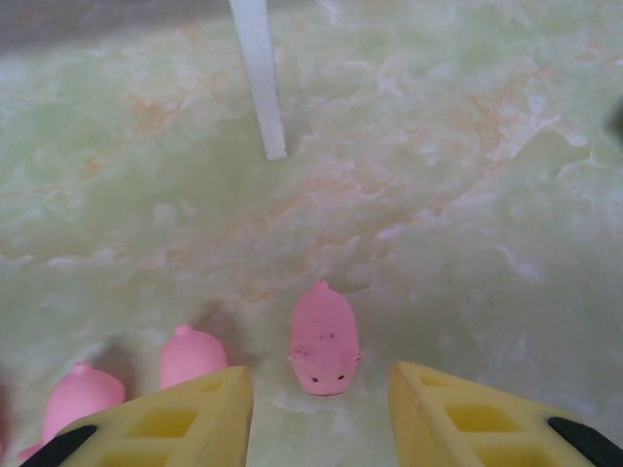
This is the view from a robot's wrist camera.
- is the spot at [504, 317] nearer to camera compared to the spot at [231, 104]
Reply YES or NO.
= YES
- More than 90 millimeters between the camera and the white shelf leg at [258, 79]? Reply YES or NO.
= YES
- Between the spot at [495, 391] and the spot at [166, 280], how much farther out is the latter, in mm? Roughly is fine. Digits only.
= 125
